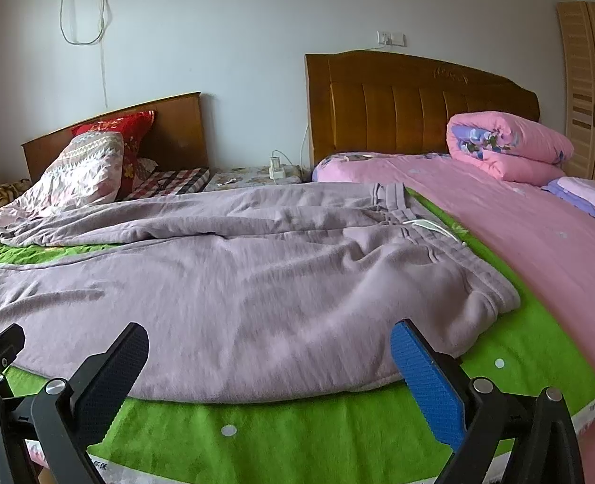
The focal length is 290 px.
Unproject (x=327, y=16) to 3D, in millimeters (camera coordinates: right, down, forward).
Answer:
(208, -1290, 1303)

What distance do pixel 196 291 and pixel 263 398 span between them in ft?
0.489

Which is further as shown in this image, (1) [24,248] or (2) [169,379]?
(1) [24,248]

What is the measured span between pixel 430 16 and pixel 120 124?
199.9cm

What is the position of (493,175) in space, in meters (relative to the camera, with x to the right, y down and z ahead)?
(0.904, -0.300, 1.090)

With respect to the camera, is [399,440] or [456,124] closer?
[399,440]

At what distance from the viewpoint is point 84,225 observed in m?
0.430

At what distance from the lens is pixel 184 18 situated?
4.046ft

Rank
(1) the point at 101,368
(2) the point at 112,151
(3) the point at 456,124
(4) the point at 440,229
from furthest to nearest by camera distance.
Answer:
(3) the point at 456,124, (2) the point at 112,151, (4) the point at 440,229, (1) the point at 101,368

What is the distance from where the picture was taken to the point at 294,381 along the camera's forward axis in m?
0.183

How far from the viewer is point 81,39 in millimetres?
1152

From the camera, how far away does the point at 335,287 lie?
0.939 ft

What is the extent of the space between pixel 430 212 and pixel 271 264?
0.959 ft

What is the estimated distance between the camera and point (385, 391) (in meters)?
0.183

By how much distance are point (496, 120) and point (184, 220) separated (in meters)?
1.368

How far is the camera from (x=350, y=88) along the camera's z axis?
1.397 metres

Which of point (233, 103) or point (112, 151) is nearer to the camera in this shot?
point (112, 151)

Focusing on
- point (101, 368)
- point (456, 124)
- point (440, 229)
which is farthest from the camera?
point (456, 124)

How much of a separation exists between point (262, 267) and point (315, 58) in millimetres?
1473

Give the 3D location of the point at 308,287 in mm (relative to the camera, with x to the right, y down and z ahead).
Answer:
(12, 45, 288)

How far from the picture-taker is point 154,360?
20.1 cm

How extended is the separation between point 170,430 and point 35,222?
0.646m

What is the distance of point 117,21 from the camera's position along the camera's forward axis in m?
1.152
